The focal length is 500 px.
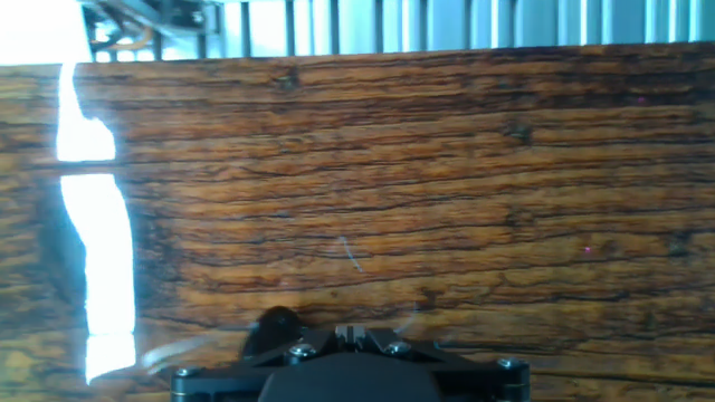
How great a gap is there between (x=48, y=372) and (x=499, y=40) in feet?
1.705

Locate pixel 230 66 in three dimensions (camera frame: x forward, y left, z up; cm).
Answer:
(45.6, 11.8, 11.7)

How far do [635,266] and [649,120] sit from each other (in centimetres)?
13.5

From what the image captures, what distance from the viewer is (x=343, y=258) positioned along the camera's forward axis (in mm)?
469

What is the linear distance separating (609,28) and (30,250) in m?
0.566

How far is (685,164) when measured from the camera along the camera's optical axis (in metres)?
0.463

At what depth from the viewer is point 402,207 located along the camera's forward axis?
1.528 ft

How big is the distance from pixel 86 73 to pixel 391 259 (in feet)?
1.061

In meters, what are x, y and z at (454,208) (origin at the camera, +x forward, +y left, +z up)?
(0.466, -0.086, -0.011)

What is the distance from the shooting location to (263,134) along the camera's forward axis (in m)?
0.461

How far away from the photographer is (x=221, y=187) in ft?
1.522

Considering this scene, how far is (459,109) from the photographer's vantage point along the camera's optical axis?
0.459 m

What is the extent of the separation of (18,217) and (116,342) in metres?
0.146

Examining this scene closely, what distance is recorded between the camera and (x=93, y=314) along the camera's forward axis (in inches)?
18.59

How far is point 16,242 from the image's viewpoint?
0.467 meters

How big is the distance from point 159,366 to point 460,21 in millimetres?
423

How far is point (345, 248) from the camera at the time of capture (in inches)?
18.43

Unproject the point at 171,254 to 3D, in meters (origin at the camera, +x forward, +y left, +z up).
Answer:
(0.468, 0.175, -0.054)
